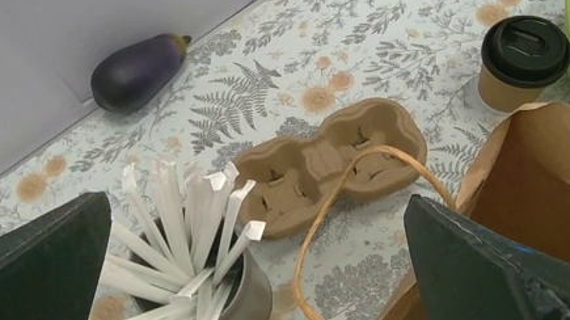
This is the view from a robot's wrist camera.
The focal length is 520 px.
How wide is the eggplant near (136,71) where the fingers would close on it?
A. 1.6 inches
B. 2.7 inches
B.
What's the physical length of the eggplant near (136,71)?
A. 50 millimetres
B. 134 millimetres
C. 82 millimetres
B.
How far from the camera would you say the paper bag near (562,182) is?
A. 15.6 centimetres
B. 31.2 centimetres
B.
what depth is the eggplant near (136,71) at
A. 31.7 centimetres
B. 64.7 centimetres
B.
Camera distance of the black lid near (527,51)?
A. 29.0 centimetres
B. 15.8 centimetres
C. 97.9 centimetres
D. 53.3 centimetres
D.
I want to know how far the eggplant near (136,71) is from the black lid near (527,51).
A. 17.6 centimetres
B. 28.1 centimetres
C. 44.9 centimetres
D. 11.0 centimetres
C.
